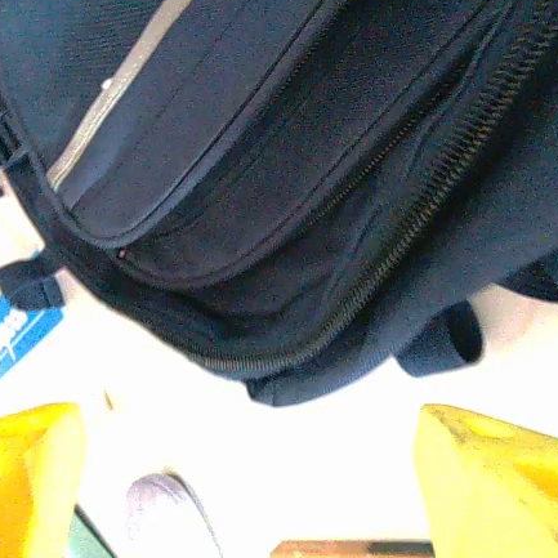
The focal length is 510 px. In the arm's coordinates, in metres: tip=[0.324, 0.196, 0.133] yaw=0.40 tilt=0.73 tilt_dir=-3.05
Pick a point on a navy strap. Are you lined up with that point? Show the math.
Navy strap: pixel (28, 286)
Where the gripper would land if it went straight down: (404, 320)
Gap right in the image ≈ -0.266 m
Gap up in the image ≈ -0.056 m, after correcting for the viewing angle (in raw pixels, the point is above the landing spot)
Image right, in the arm's axes = (cos(yaw), sin(yaw)) = (cos(0.40), sin(0.40)) = (0.921, 0.389)
Image up, in the arm's axes = (-sin(yaw), cos(yaw)) = (-0.389, 0.921)
Move = gap right × image right + gap up × image up = -0.266 × (0.921, 0.389) + (-0.056) × (-0.389, 0.921) = (-0.223, -0.155) m
Goal = tip + move = (0.324, 0.196) + (-0.223, -0.155) = (0.101, 0.041) m
Distance to move = √((-0.223)² + (-0.155)²) = 0.272 m
Lined up (within 0.02 m)? 0.272 ≥ 0.02, so no
